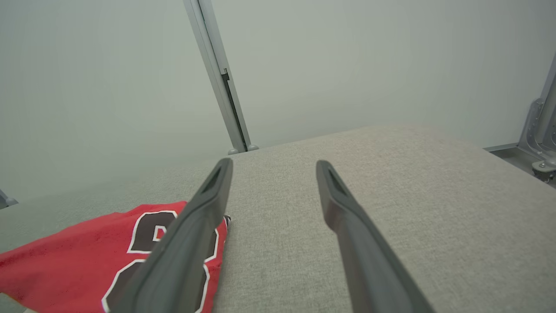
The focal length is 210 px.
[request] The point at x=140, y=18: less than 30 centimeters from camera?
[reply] No.
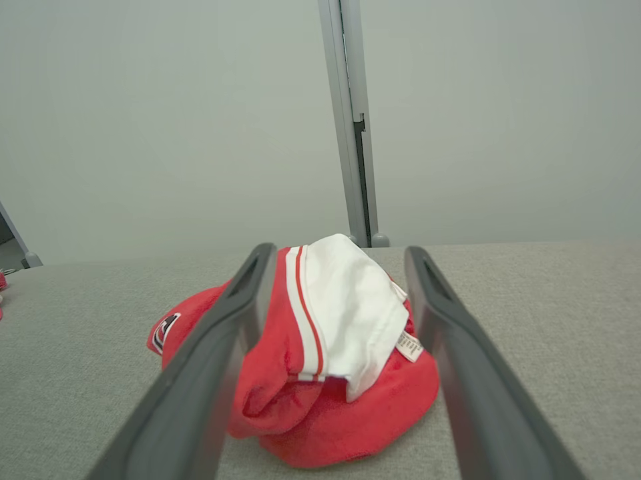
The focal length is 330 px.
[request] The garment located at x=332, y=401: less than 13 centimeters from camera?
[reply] No.
